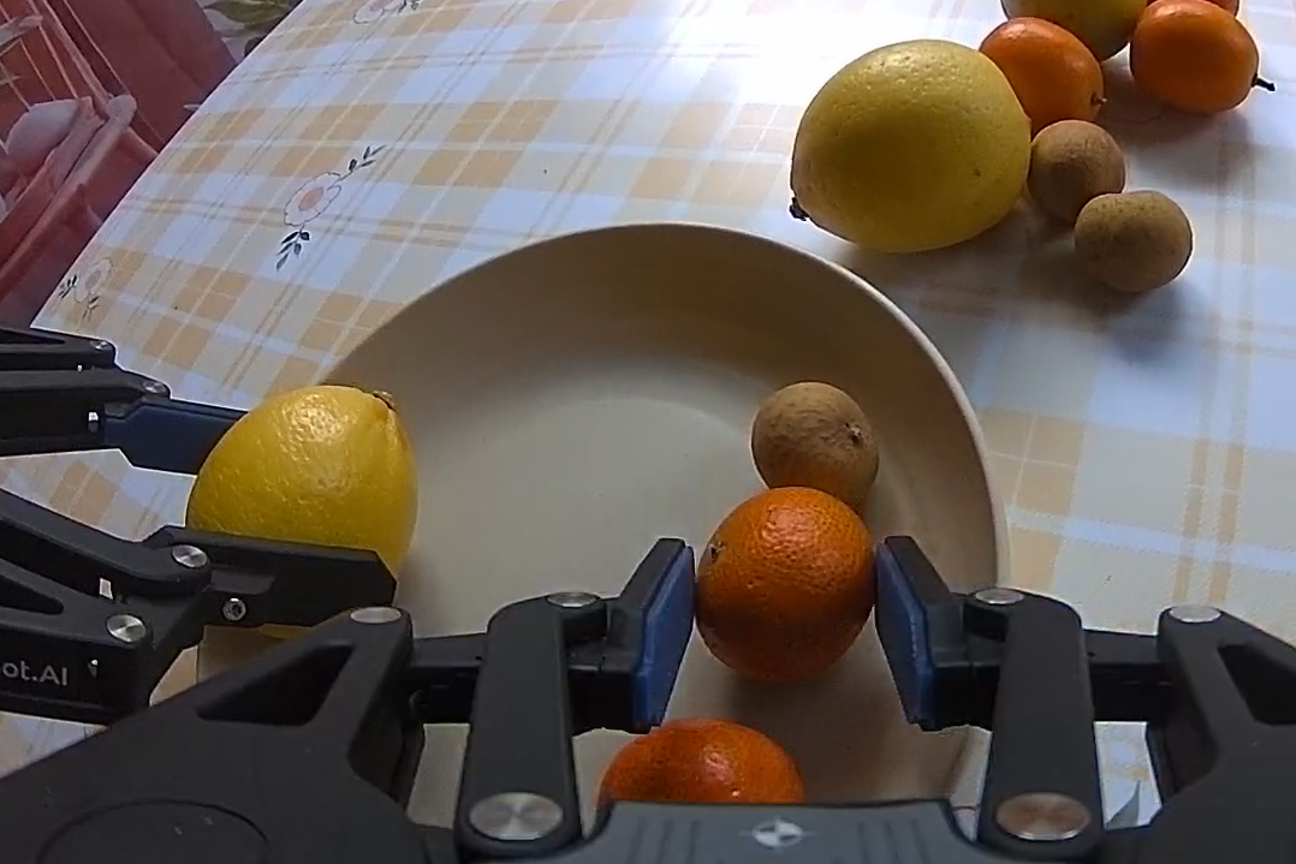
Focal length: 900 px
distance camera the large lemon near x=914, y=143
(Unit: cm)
about 20.6 centimeters
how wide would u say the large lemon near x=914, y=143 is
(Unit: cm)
about 5.8 centimeters
